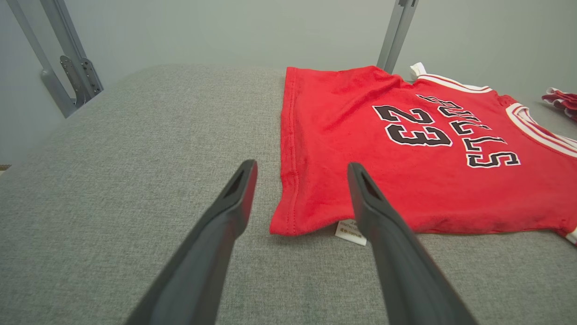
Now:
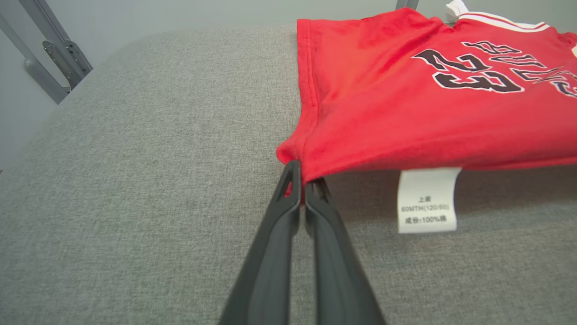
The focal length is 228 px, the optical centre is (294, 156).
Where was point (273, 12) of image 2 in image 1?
[272, 57]
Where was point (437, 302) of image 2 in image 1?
[358, 277]
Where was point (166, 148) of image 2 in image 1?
[168, 151]
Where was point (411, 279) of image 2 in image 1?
[341, 259]
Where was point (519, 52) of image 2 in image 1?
[461, 108]
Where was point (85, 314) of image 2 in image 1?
[85, 264]
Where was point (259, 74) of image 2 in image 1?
[249, 105]
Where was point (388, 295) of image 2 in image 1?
[321, 268]
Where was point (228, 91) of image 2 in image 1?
[223, 115]
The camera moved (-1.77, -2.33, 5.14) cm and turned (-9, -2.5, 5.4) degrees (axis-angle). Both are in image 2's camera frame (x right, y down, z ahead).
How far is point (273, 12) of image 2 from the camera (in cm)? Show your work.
Match in image 1: (272, 57)
Lens distortion: small
Without the rotation = (272, 57) rotated by (9, 2.5, -5.4) degrees = (269, 14)
Parallax in x = 269 − 273 = -4 px, too small to triangulate
Estimated depth ≈ 60.6 cm
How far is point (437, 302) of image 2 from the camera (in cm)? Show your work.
Match in image 1: (358, 277)
Lens distortion: too large to triangulate
Estimated depth ≈ 11.9 cm
